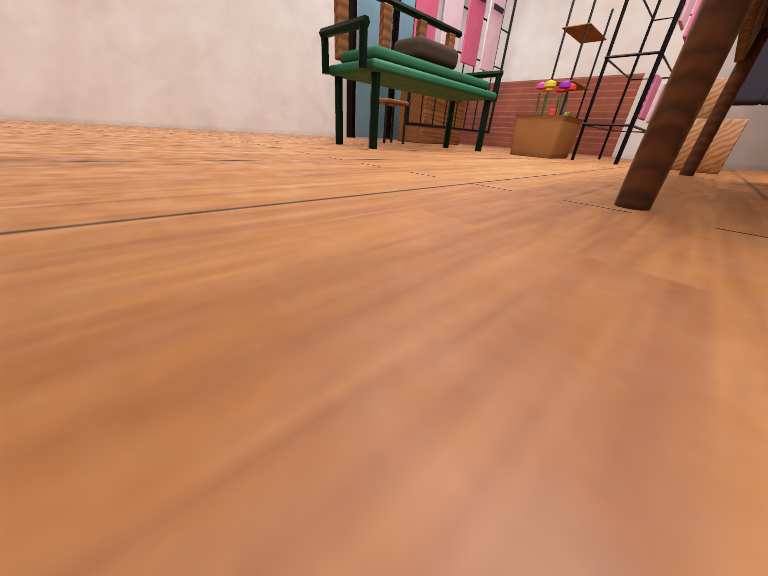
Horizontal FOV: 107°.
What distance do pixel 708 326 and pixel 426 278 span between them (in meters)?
0.222

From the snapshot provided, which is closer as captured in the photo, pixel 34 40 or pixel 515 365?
pixel 515 365

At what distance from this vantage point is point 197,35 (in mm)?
3263

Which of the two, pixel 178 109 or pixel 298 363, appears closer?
pixel 298 363

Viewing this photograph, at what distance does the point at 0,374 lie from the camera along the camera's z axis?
0.464ft

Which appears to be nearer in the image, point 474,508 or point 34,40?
point 474,508

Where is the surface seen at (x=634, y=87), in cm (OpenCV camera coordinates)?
(367.6, -294.2, 421.6)

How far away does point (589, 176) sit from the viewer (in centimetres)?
132.0

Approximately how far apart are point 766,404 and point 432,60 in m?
2.939

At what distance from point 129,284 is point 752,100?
5.061 metres

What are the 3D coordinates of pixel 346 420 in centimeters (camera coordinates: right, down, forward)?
(-1.7, 6.1, 13.1)

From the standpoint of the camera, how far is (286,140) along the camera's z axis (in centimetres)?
252.2

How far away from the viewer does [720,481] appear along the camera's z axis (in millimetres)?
118

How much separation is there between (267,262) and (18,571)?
221mm

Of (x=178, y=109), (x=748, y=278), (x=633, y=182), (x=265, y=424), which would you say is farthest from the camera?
(x=178, y=109)

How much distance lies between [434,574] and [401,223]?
1.262 feet

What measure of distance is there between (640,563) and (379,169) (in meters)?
1.066

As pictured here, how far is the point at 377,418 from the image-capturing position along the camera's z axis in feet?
0.437

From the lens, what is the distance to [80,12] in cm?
267.3

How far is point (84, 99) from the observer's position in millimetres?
2885

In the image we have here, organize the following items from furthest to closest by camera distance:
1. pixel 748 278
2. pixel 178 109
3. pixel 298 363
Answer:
1. pixel 178 109
2. pixel 748 278
3. pixel 298 363

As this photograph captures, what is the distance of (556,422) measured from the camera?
13.8cm

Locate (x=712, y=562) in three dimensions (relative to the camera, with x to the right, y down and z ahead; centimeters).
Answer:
(10.8, 9.0, 9.4)
